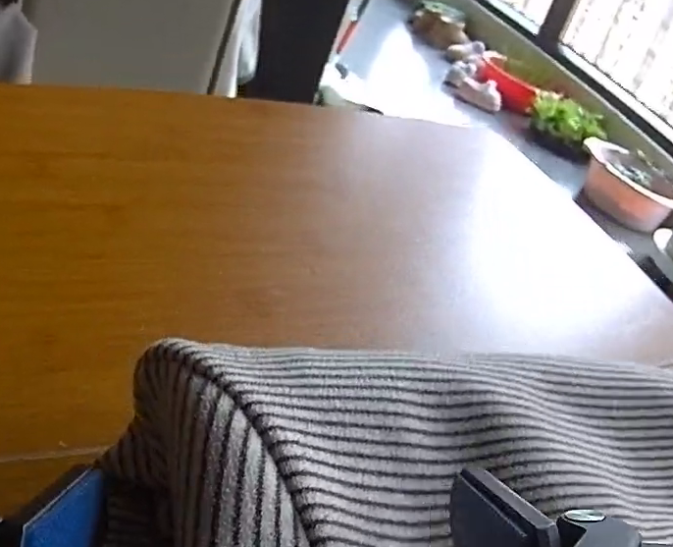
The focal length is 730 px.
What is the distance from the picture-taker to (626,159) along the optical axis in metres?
2.209

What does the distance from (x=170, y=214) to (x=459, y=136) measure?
0.954 ft

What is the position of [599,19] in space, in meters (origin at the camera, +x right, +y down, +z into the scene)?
(1.080, -1.029, 2.722)

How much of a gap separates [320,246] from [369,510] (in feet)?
0.759

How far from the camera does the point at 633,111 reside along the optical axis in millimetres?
2458

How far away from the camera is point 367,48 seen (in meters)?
2.652

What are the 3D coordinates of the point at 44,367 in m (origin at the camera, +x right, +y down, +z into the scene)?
(-0.100, 0.032, 0.236)

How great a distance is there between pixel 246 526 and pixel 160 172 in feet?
0.880

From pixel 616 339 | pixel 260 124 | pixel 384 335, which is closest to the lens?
pixel 384 335

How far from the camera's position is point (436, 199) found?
44.8 centimetres

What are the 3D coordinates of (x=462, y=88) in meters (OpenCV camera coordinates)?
(0.451, -0.652, 2.521)

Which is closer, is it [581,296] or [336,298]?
[336,298]

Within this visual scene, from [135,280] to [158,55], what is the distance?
1.780ft

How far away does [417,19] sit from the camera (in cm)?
315.1

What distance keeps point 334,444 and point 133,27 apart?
0.694 metres

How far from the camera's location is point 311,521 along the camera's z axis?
129 millimetres

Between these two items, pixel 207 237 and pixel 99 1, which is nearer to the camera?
pixel 207 237

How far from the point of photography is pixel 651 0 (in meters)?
2.468

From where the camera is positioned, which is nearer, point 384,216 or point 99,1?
point 384,216

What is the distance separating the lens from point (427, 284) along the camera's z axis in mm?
365

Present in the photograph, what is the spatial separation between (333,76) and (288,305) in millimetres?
1620

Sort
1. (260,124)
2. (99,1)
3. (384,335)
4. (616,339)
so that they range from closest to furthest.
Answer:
(384,335) < (616,339) < (260,124) < (99,1)

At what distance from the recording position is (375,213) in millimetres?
406
